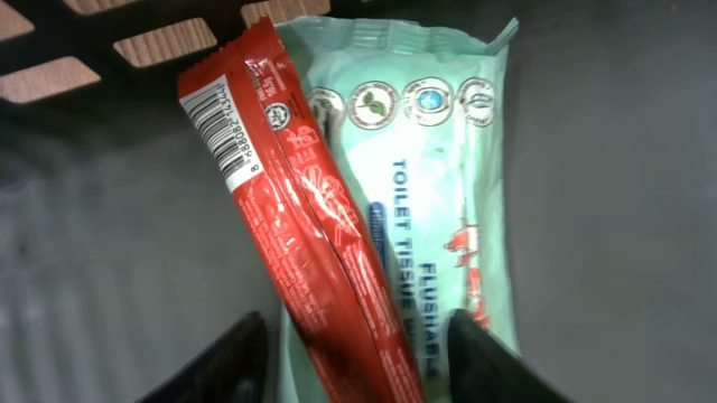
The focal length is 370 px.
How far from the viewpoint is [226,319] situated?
0.125m

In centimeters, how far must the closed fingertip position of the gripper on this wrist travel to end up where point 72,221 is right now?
10.8

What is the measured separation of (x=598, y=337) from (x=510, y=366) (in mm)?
94

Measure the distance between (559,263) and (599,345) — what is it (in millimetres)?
33

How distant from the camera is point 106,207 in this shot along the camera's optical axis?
0.418 ft

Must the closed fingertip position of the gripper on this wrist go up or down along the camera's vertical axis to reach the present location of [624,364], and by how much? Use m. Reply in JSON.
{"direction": "down", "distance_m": 0.026}

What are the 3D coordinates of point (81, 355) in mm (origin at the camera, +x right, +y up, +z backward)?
(-95, -53, -123)

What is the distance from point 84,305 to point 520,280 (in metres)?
0.155

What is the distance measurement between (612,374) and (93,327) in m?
0.186

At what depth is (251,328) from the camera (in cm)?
8.2

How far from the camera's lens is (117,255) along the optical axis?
4.98 inches

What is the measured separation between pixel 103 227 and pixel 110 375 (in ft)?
0.167

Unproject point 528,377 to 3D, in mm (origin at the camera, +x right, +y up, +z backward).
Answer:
(29, -30, -62)

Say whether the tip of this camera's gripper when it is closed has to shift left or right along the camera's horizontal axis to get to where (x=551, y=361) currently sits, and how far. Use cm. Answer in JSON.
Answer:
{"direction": "right", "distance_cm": 7.1}

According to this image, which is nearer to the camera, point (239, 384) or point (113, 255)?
point (239, 384)

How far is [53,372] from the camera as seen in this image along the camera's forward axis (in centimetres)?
12.3

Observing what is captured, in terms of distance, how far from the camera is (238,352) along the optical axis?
2.86 inches

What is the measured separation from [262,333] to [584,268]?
4.62 inches

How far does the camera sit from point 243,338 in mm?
77

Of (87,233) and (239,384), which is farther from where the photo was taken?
(87,233)

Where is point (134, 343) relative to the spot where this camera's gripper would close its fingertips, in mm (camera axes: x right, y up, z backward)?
(-77, -15, -29)

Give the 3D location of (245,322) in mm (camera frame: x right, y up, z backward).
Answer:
(-26, -28, -84)

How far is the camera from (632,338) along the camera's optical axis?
13.4cm

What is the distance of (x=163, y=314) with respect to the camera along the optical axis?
0.126m
